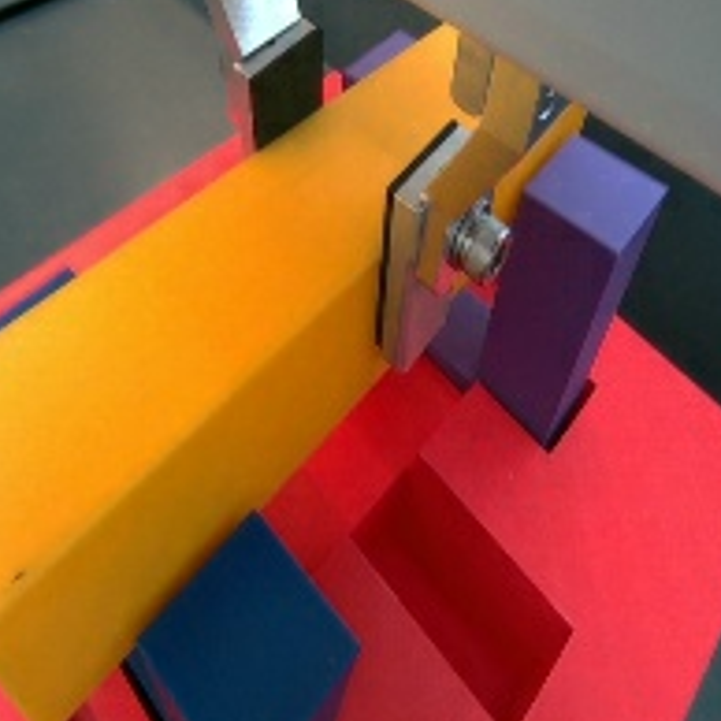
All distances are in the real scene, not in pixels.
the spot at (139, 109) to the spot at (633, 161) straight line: 26.8 cm
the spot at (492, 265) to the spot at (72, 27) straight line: 36.9 cm
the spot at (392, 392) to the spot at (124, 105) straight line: 23.2 cm
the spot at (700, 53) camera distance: 5.5 cm
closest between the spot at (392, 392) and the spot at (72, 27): the spot at (392, 392)
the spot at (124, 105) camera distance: 34.0 cm
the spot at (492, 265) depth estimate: 10.8 cm
